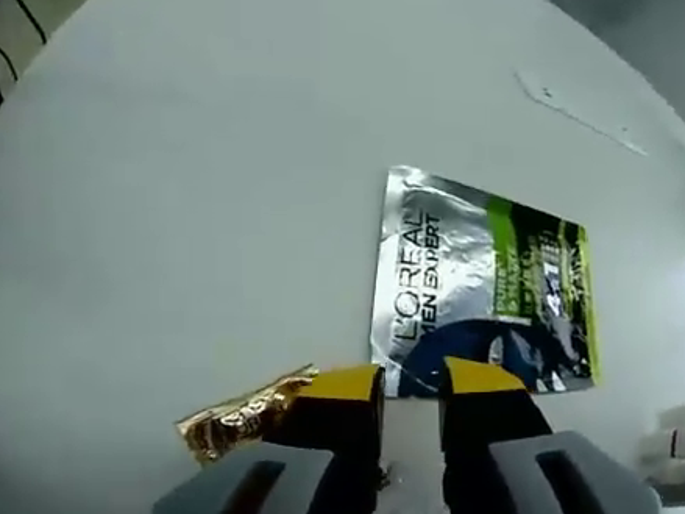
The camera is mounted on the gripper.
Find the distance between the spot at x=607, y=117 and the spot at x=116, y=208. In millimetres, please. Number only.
544
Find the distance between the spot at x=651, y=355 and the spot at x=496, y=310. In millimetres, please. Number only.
195
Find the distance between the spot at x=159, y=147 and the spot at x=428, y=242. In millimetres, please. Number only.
148
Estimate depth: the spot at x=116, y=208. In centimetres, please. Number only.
13.0
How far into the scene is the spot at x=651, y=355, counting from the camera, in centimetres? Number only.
18.3
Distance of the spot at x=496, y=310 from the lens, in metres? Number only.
0.159
